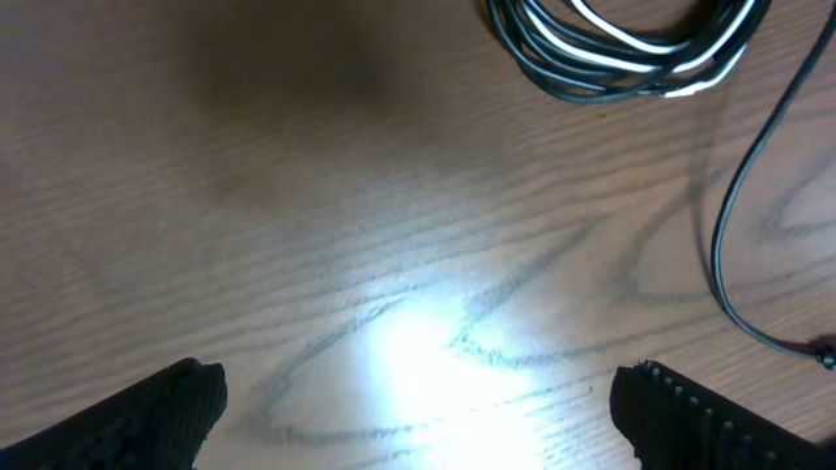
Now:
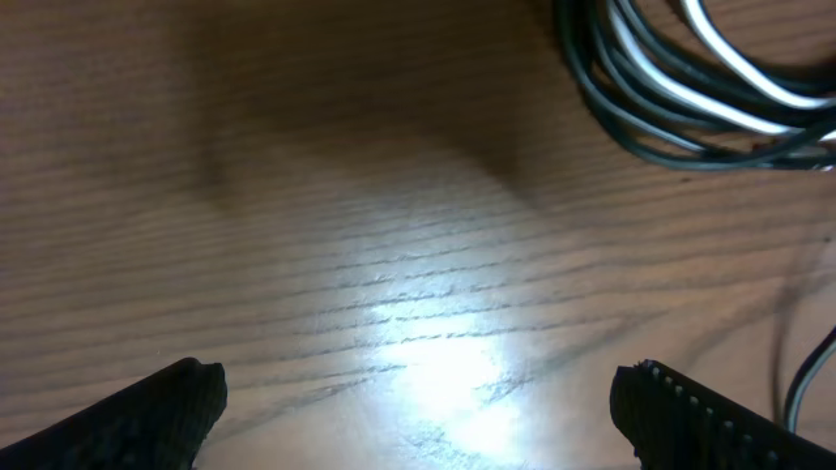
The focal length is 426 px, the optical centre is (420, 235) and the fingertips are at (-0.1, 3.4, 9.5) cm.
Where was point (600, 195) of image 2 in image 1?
[547, 134]
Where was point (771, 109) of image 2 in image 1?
[640, 56]
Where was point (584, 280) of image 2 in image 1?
[548, 197]
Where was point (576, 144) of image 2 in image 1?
[524, 100]
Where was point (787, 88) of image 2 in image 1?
[649, 42]
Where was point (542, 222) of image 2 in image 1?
[510, 159]
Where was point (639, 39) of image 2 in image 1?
[548, 25]
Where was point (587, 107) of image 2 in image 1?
[525, 74]
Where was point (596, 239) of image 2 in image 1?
[550, 166]
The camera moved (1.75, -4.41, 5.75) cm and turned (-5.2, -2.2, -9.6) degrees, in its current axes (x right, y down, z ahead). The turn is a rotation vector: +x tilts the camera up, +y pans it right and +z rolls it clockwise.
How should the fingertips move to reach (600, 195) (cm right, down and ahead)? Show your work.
Match in image 1: (547, 134)
Lens distortion: small
Without the rotation = (547, 134) rotated by (5.2, 2.2, 9.6) degrees = (587, 116)
Shift in y = 116 - 195 = -79 px
Pixels from centre = 116 - 235 = -119 px
Depth = (focal length * move down - pixels from centre * move ahead) / shift = (426 * (-4.41) - (-119) * 5.75) / (-79) = (-1878.66 - (-684.25)) / (-79) = -1194.41 / (-79) = 15.1 cm
Right of the camera = (x - centre x) * depth / focal length = (600 - 420) * 15.1 / 426 = 6.4 cm
Down from the camera = (y - centre y) * depth / focal length = (195 - 235) * 15.1 / 426 = -1.4 cm
From the fingertips = (right, down, depth) - fingertips = (6.4, -1.4, 15.1) - (-0.1, 3.4, 9.5) = (6.5, -4.8, 5.6) cm
Would the fingertips close on that exact spot? no
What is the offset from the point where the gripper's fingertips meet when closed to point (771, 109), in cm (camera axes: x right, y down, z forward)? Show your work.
Match in image 1: (640, 56)
Lens distortion: small
Without the rotation = (640, 56) rotated by (5.2, 2.2, 9.6) degrees = (703, 48)
Shift in x = 703 - 771 = -68 px
Pixels from centre = 703 - 420 = 283 px
Depth = (focal length * move right - pixels from centre * move ahead) / shift = (426 * 1.75 - 283 * 5.75) / (-68) = (745.5 - 1627.25) / (-68) = -881.75 / (-68) = 13.0 cm
Right of the camera ~ 10.9 cm
Down from the camera ~ -3.9 cm
From the fingertips = (right, down, depth) - fingertips = (10.9, -3.9, 13.0) - (-0.1, 3.4, 9.5) = (11.0, -7.3, 3.5) cm
Would the fingertips close on that exact spot? no
